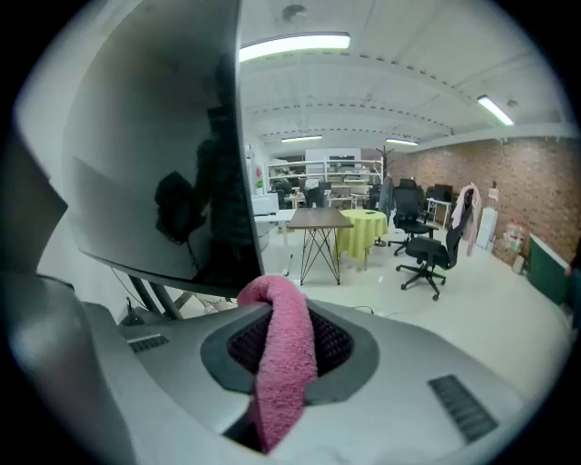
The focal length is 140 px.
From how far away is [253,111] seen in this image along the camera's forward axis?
2.384m

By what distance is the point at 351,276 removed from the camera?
152.4 cm

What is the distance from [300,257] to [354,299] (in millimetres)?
1012

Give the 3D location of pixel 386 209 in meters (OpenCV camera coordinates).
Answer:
(1.571, -0.372, 2.010)

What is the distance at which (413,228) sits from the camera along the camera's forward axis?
5.164 ft

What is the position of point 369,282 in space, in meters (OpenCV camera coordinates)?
(0.877, 0.576, 1.370)

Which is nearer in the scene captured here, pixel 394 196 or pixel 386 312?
pixel 386 312

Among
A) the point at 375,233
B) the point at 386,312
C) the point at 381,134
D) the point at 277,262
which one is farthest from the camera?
the point at 381,134

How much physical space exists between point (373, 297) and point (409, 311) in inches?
14.73

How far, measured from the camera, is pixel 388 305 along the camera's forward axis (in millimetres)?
1035

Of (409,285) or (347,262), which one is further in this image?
(347,262)

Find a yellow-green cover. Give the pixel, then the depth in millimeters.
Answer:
(363,228), 1427 millimeters

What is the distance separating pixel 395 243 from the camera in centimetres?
208.0

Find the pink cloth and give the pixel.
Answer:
(283, 362)

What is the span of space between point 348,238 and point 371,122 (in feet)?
11.574

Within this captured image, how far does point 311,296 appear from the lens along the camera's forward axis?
4.342ft

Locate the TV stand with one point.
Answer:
[146,294]

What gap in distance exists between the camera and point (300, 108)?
2426mm

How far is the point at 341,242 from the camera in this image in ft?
5.344

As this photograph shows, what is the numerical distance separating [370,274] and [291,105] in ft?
11.275
